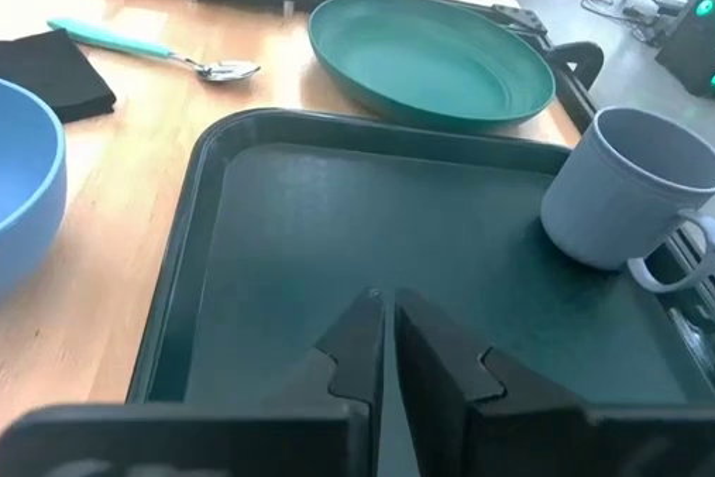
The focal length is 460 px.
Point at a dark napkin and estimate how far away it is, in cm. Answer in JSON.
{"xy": [41, 62], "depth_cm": 36.0}
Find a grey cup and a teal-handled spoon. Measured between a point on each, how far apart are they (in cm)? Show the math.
Grey cup: pixel (642, 174), depth ≈ 27.0 cm
Teal-handled spoon: pixel (231, 69), depth ≈ 40.8 cm
Gap in the image plane ≈ 30.0 cm
Depth gap = 40.8 - 27.0 = 13.8 cm
Distance = √(gap in the image plane² + depth gap²) = √(30.0² + 13.8²) = 33.0 cm
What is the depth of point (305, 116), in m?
0.36
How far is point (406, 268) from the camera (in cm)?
30.3
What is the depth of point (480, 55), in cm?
53.0
